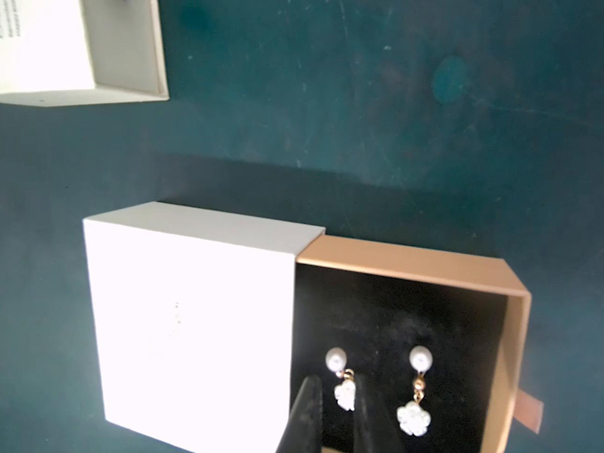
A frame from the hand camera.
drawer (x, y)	408,260
